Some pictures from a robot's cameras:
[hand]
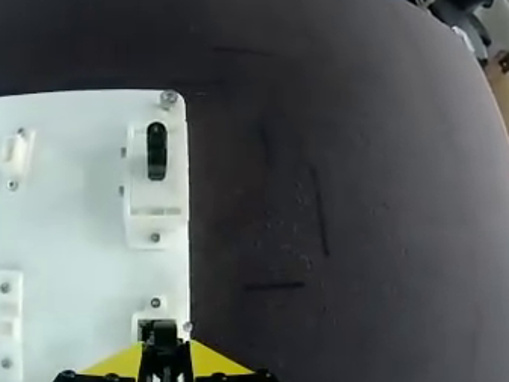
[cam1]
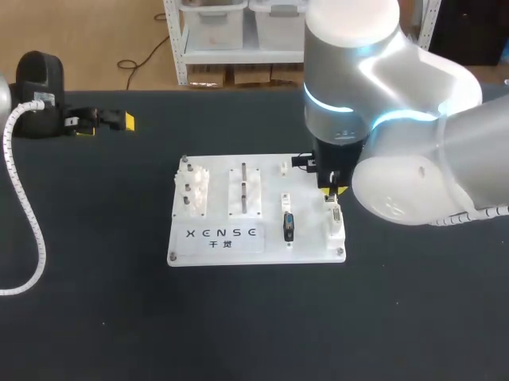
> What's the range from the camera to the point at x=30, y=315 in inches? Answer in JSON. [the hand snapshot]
{"estimate_in": 4.7}
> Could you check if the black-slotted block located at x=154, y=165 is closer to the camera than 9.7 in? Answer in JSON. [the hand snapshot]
{"estimate": true}
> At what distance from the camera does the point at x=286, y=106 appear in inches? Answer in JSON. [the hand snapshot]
{"estimate_in": 8.3}
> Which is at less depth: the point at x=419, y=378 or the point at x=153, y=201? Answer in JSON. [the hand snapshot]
{"estimate": "point at x=153, y=201"}
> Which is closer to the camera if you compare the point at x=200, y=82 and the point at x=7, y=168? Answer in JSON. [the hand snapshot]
{"estimate": "point at x=7, y=168"}
